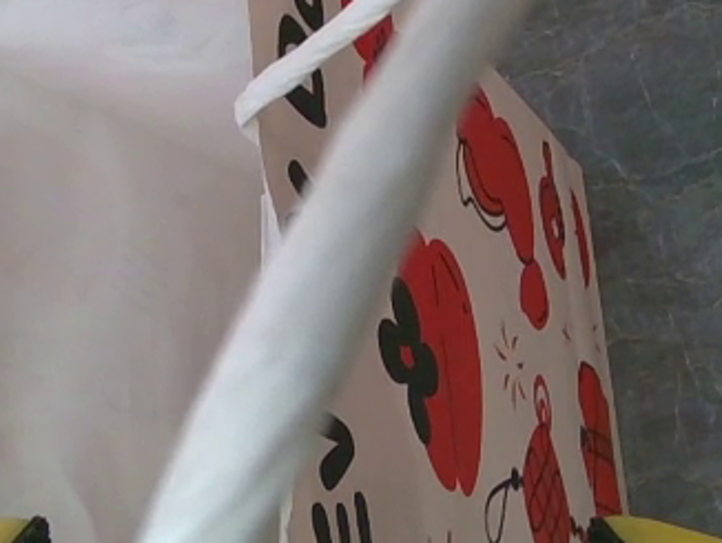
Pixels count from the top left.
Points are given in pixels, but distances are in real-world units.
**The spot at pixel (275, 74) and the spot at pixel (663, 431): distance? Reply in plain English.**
The spot at pixel (275, 74) and the spot at pixel (663, 431) are 26.5 centimeters apart.

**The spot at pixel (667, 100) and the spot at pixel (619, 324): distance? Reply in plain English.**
The spot at pixel (667, 100) and the spot at pixel (619, 324) are 9.2 centimeters apart.

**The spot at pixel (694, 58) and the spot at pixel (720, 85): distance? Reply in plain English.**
The spot at pixel (694, 58) and the spot at pixel (720, 85) are 1.6 centimeters apart.

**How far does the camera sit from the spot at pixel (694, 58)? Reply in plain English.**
Relative to the camera, the spot at pixel (694, 58) sits at a depth of 34.9 centimeters.

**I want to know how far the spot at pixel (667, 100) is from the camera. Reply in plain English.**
From where the picture was taken, the spot at pixel (667, 100) is about 35.1 centimeters away.

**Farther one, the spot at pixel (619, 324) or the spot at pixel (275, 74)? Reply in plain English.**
As for the spot at pixel (619, 324) and the spot at pixel (275, 74), the farther away is the spot at pixel (619, 324).

